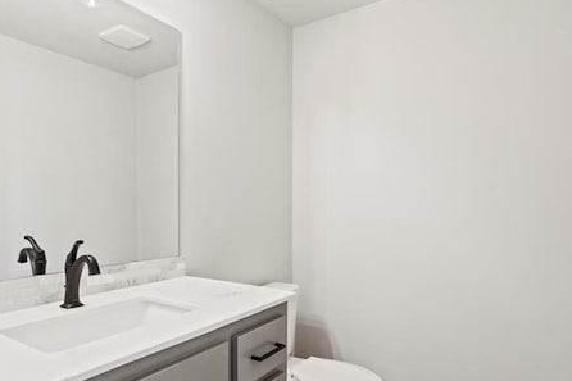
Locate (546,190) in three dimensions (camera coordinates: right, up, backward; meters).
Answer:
(1.17, 0.00, -1.75)

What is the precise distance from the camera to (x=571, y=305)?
1.70 meters

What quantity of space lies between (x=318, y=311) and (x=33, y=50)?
1944mm

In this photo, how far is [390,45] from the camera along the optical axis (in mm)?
2172

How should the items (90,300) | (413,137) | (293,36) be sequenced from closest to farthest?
1. (90,300)
2. (413,137)
3. (293,36)

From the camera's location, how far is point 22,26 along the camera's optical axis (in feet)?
4.02

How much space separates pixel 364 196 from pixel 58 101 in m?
1.58

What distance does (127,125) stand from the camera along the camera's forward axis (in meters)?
1.54

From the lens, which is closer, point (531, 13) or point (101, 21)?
point (101, 21)

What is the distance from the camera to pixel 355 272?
2238 millimetres

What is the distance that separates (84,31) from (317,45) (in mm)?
1424

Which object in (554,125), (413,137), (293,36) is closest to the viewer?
(554,125)

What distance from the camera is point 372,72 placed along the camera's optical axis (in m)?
2.21

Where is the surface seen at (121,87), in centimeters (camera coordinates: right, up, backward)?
(-66, 41, -152)

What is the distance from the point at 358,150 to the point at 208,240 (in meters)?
1.02

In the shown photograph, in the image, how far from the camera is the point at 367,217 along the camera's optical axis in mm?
2211

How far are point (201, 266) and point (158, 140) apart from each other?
62 cm

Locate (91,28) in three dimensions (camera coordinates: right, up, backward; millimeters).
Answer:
(-732, 605, -1426)

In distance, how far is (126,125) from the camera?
1533 millimetres

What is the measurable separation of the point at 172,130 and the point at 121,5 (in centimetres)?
52

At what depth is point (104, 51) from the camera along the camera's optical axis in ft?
4.82

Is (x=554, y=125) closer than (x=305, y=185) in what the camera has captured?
Yes

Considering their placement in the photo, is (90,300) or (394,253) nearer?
(90,300)
